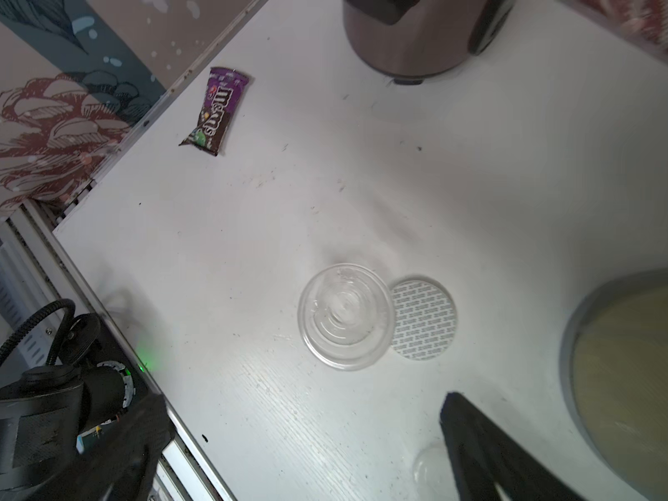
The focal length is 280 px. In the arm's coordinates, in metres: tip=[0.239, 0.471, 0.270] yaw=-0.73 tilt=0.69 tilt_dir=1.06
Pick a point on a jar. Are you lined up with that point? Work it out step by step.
Jar: pixel (344, 317)
Going straight down, the gripper lands at: (342, 337)
Offset right in the image: about 0.002 m
Offset up in the image: about 0.023 m
Image right, in the arm's axes = (cos(yaw), sin(yaw)) = (cos(-0.73), sin(-0.73)) = (0.745, -0.667)
Image up, in the arm's axes = (-sin(yaw), cos(yaw)) = (0.667, 0.745)
Move = offset right * image right + offset up * image up = 0.002 * (0.745, -0.667) + 0.023 * (0.667, 0.745) = (0.017, 0.016) m
Target = tip + move = (0.239, 0.471) + (0.017, 0.016) = (0.256, 0.487) m
Distance to move = sqrt(0.017^2 + 0.016^2) = 0.023 m
Lined up (within 0.02 m)? 0.023 >= 0.02, so no
